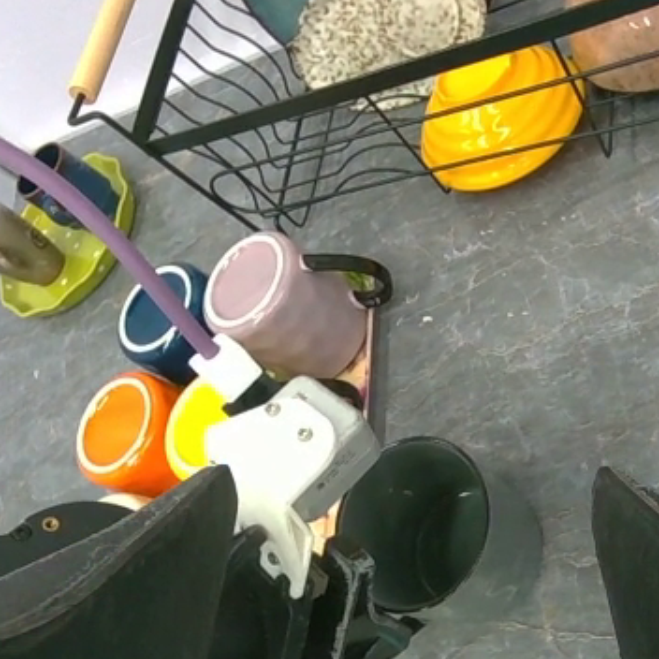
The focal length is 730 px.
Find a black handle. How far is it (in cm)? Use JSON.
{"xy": [319, 263], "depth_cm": 48.2}
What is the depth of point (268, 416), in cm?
26.7
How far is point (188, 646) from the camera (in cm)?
11.8
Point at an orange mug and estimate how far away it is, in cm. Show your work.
Pixel: (122, 425)
Endpoints: (126, 490), (129, 373)
Size in the image = √((129 - 126)² + (490 - 373)²) = 117 px
Real size ≈ 8.3 cm
Distance from the camera = focal length × real size / size in the image = 730 × 8.3 / 117 = 51.8 cm
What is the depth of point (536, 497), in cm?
43.7
